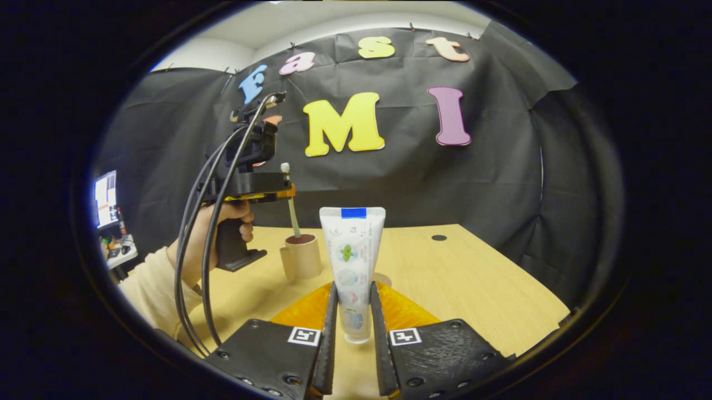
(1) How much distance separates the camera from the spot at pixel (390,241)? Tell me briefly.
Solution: The spot at pixel (390,241) sits about 591mm away.
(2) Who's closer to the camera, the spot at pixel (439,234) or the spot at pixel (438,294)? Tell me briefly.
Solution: I'd say the spot at pixel (438,294).
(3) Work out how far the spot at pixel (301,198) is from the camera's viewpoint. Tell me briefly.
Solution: Estimated at 762mm.
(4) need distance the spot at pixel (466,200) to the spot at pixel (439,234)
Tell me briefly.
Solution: The distance is about 208mm.
